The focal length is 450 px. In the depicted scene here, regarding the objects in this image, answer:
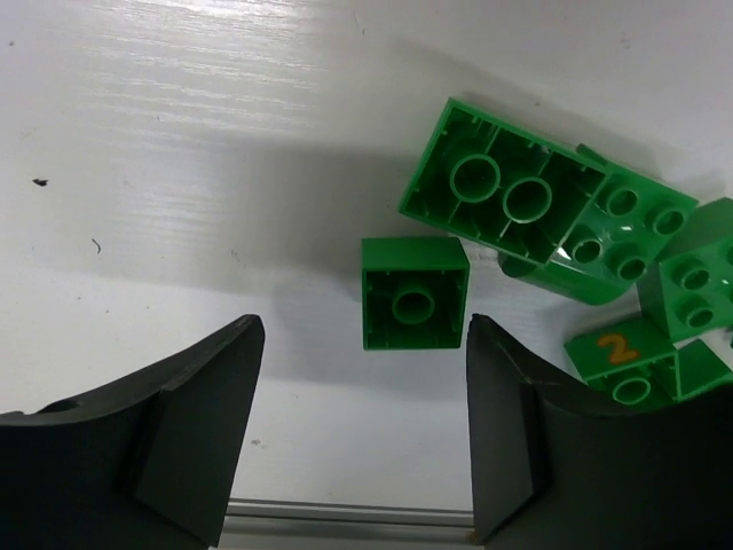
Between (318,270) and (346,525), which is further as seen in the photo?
(346,525)

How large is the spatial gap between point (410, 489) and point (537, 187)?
16.7cm

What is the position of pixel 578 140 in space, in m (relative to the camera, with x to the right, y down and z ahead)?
(0.063, -0.041, 0.133)

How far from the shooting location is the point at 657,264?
0.444ft

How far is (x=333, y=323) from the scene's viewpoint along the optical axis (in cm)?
16.8

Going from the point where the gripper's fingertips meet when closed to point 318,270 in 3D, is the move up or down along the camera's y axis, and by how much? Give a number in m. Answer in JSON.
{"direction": "up", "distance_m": 0.019}

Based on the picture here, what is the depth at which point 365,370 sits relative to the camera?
0.180 metres

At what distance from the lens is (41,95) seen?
0.409 ft

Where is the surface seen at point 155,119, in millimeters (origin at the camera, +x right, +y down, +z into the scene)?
(-61, -46, 128)

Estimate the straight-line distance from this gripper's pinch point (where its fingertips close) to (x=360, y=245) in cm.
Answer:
2.8

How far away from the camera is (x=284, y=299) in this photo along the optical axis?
0.531 ft

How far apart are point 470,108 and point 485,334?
5.8cm

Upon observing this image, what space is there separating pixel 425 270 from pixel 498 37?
2.63 inches

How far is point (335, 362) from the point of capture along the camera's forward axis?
178 mm

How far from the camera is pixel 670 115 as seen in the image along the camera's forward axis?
12.9cm

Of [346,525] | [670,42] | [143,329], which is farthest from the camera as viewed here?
[346,525]

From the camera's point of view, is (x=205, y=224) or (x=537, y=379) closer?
(x=537, y=379)

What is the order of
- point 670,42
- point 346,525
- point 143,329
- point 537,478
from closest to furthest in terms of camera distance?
1. point 537,478
2. point 670,42
3. point 143,329
4. point 346,525

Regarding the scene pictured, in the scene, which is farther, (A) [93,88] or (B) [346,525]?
(B) [346,525]

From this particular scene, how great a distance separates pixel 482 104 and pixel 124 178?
0.360ft

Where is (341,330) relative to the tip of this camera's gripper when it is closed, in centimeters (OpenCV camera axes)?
(-0.3, 0.3, 2.0)

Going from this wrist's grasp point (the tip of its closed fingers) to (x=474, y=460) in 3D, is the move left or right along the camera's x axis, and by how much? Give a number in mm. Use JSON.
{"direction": "right", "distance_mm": 35}

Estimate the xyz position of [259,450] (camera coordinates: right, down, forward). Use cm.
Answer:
(-4.9, 7.9, 20.6)

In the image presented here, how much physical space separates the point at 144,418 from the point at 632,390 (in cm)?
16.0

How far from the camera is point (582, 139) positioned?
13.2cm

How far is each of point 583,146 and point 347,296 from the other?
0.291 feet

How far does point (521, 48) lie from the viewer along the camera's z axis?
12.0 centimetres
